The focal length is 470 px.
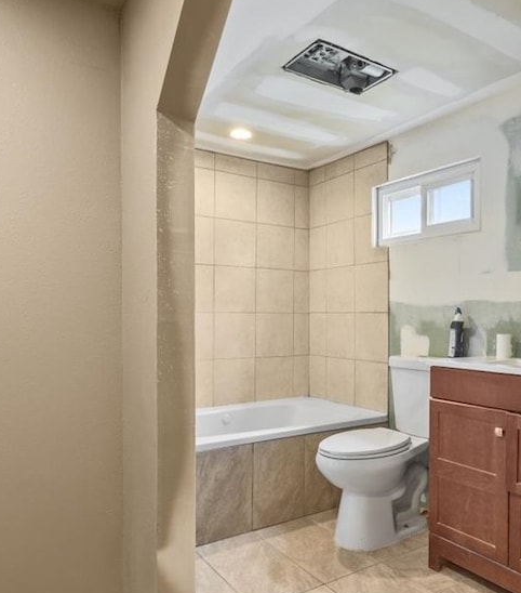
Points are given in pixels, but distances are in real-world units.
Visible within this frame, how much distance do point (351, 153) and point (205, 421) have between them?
2.10 metres

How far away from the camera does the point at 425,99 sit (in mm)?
2547

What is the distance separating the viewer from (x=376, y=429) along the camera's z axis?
105 inches

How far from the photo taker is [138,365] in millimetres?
1526

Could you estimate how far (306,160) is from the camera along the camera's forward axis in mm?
3538

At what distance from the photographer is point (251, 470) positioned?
2473mm

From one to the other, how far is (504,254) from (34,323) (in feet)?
7.17

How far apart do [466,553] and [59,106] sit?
233cm

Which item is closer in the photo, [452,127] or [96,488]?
[96,488]

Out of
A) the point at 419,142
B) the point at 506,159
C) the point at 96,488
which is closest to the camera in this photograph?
the point at 96,488

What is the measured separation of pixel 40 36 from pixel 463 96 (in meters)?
2.03

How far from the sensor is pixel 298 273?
3.66 meters

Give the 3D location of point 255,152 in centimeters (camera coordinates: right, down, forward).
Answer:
(-4, -101, 335)

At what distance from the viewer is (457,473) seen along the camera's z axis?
2.02 meters

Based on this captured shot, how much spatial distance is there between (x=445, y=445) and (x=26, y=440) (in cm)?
169

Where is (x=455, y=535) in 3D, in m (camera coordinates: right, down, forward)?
(0.83, 1.02, 2.01)

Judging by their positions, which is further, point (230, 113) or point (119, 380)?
point (230, 113)

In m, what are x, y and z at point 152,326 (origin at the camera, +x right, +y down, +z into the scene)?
(-0.33, 0.09, 1.42)

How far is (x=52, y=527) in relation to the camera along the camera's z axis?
59.8 inches

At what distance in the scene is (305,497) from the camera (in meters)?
2.66

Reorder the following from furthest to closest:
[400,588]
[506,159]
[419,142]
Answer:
[419,142] → [506,159] → [400,588]

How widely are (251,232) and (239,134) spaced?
27.5 inches

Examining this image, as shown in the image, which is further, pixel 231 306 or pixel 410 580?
pixel 231 306
